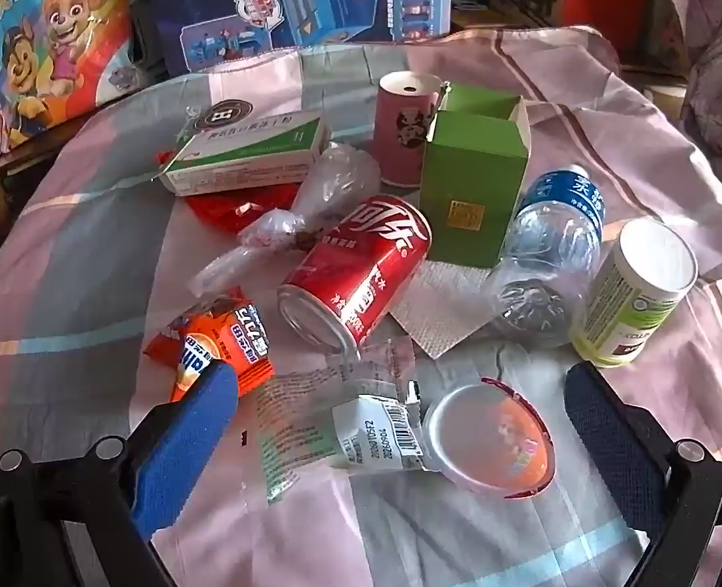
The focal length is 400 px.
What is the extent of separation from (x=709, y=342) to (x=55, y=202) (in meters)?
0.690

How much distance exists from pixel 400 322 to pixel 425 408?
6.1 centimetres

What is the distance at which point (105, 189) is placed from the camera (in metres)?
0.399

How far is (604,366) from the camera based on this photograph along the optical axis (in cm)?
21.8

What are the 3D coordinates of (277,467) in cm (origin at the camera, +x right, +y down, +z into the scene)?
(-4.2, 8.4, 18.0)

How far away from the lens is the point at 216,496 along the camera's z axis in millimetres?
195

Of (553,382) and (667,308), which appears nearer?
(667,308)

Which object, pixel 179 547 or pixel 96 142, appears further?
pixel 96 142

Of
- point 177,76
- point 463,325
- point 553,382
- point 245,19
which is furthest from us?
point 177,76

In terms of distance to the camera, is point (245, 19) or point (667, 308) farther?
point (245, 19)

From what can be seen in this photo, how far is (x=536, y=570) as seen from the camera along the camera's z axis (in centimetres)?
15.4

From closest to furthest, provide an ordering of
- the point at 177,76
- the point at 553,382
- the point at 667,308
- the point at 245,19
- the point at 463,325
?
the point at 667,308 → the point at 553,382 → the point at 463,325 → the point at 245,19 → the point at 177,76

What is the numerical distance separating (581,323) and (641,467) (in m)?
0.171

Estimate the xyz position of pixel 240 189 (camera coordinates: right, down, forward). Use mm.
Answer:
(-109, -91, 343)

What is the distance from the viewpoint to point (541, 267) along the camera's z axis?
0.213 m

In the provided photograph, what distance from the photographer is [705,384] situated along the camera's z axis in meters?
0.195

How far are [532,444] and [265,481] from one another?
0.134 meters

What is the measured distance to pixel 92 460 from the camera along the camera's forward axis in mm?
65

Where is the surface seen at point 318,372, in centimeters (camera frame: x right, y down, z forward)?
(-2.4, 4.5, 22.3)

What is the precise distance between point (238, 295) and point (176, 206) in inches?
6.04

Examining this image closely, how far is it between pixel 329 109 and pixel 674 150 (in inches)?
15.95

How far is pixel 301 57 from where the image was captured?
48.6 cm

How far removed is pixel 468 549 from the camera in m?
0.169
